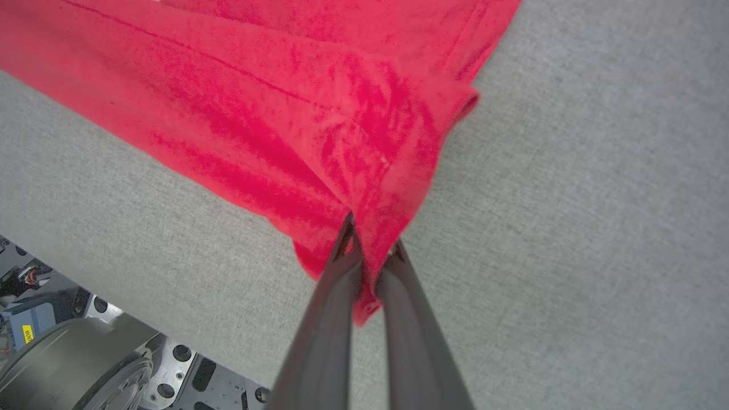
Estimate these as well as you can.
The range offset of the spot at (111, 336) beyond the spot at (488, 327) is 18.8 centimeters.
The z-distance from the camera to the bunched red cloth at pixel (319, 130) is 12.7 centimeters.
Seen from the camera, the spot at (130, 95) lies at a depth of 13.6 centimeters.
The spot at (503, 327) sits 14.4 centimeters from the camera.
The distance from the camera to the spot at (525, 168) is 13.2 centimeters.
The scene depth at the spot at (490, 199) is 13.5 centimeters.
Looking through the camera, the spot at (606, 146) is about 12.9 centimeters away.
A string stretched from the spot at (130, 95) to the bunched red cloth at pixel (319, 130) would measure 9.9 centimeters.
